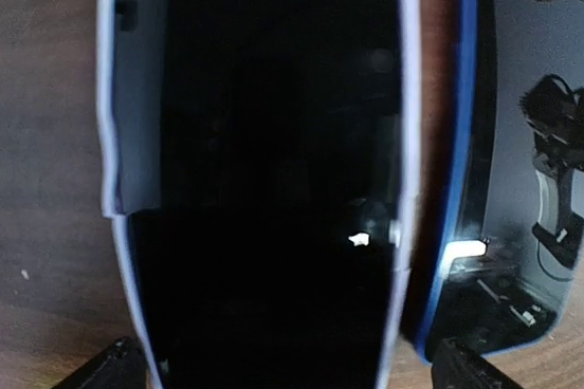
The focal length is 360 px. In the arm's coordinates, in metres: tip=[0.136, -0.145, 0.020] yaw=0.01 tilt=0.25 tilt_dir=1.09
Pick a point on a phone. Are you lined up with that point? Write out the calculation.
Phone: pixel (258, 47)
Going straight down, the gripper lands at: (288, 357)
Error right in the image ≈ -0.007 m
Error up in the image ≈ 0.085 m
Image right, in the arm's axes = (cos(yaw), sin(yaw)) = (cos(0.01), sin(0.01)) = (1.000, 0.010)
Image up, in the arm's axes = (-sin(yaw), cos(yaw)) = (-0.010, 1.000)
Move = error right · image right + error up · image up = -0.007 · (1.000, 0.010) + 0.085 · (-0.010, 1.000) = (-0.008, 0.085) m
Target = tip + move = (0.136, -0.145) + (-0.008, 0.085) = (0.128, -0.060) m
Distance to move = √((-0.008)² + 0.085²) = 0.085 m
Lined up (within 0.02 m)? 0.085 ≥ 0.02, so no
